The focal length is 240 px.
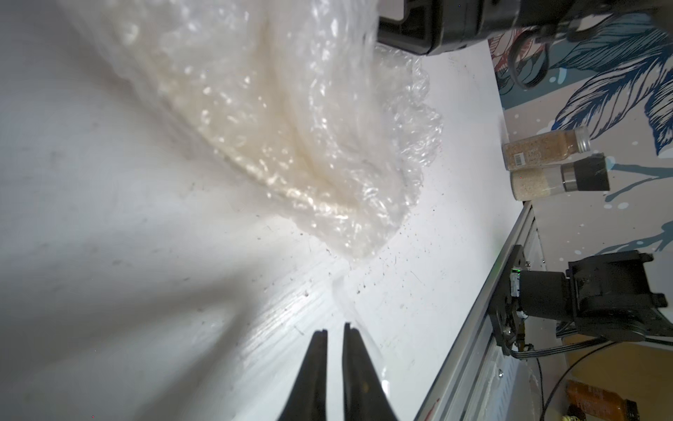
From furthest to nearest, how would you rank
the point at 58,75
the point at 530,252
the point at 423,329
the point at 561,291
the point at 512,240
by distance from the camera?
the point at 530,252 → the point at 512,240 → the point at 561,291 → the point at 423,329 → the point at 58,75

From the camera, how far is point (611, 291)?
10.71 inches

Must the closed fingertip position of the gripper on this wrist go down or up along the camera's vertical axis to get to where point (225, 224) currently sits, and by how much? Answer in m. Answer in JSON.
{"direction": "up", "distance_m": 0.043}

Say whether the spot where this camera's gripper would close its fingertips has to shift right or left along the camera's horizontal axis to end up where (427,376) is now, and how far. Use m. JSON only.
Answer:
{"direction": "right", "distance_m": 0.078}

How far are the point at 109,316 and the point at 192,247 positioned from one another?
30mm

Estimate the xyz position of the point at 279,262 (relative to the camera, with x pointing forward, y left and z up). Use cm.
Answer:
(11.9, 2.8, -2.6)

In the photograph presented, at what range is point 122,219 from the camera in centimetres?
8.1

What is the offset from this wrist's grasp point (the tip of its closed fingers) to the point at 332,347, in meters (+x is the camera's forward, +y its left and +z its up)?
(0.040, 0.002, -0.026)

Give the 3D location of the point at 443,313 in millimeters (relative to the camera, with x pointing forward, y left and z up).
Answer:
(229, -106, -97)

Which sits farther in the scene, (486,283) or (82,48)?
(486,283)

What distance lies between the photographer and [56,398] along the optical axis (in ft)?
0.226

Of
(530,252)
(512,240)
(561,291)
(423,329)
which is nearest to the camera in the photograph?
(423,329)

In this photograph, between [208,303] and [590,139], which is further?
[590,139]

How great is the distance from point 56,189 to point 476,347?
0.348m

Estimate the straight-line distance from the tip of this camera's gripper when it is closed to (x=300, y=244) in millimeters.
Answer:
49

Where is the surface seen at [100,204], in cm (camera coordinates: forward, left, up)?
(7.7, 7.7, 0.1)

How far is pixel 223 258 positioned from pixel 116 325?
0.038 metres

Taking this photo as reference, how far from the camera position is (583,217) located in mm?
532

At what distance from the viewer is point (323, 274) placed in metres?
0.137

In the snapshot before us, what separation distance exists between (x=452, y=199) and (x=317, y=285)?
0.208 metres

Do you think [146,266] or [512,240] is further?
[512,240]

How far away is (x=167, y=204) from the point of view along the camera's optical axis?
8.9cm

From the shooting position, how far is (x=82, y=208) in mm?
75

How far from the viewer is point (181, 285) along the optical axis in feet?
0.300

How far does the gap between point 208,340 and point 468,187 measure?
12.65 inches

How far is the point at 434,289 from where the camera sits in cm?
22.2

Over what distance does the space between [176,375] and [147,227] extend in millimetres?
53
